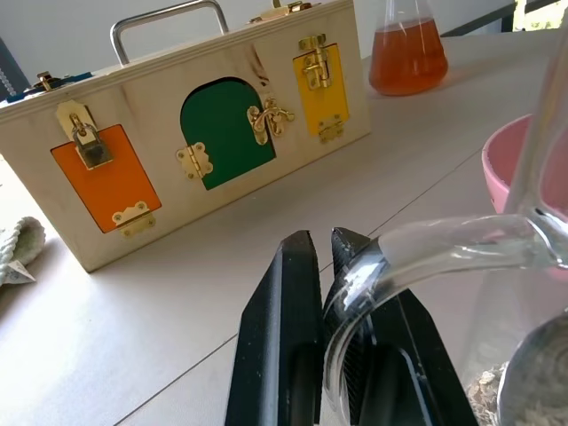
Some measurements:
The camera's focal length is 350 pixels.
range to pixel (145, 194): 0.271 m
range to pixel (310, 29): 0.288 m
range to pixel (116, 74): 0.229 m
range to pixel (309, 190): 0.303 m
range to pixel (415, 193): 0.264 m
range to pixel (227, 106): 0.277 m
